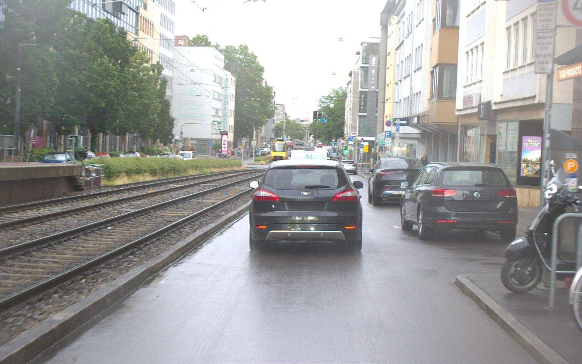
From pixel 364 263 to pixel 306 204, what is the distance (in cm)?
122

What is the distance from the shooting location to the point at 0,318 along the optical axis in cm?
981

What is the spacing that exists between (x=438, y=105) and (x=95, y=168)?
22.3 meters

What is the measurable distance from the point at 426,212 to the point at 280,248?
4.21 metres

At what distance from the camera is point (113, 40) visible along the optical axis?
3093 inches

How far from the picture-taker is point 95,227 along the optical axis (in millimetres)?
20513

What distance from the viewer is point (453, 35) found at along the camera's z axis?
1783 inches

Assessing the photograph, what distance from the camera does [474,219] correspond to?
18.6 m

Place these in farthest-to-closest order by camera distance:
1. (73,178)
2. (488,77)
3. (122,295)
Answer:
(488,77) → (73,178) → (122,295)

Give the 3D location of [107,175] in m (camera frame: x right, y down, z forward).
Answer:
(-7.21, -0.11, 41.33)

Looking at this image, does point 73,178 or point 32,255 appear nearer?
point 32,255

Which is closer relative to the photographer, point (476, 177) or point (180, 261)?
point (180, 261)

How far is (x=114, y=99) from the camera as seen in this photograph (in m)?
68.4

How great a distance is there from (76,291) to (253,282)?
212cm

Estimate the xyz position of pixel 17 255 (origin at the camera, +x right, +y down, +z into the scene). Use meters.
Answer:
(-4.02, 1.13, 15.33)

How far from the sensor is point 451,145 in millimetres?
52273

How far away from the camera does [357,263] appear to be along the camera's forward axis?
15046mm

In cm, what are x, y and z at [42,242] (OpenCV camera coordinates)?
(-391, 101, 1650)

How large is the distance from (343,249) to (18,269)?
15.6 feet

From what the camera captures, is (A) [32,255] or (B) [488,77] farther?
(B) [488,77]

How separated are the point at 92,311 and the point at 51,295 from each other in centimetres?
238

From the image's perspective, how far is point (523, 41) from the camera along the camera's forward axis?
33.2m

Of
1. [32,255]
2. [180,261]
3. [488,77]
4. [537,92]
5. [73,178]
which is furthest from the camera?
[488,77]
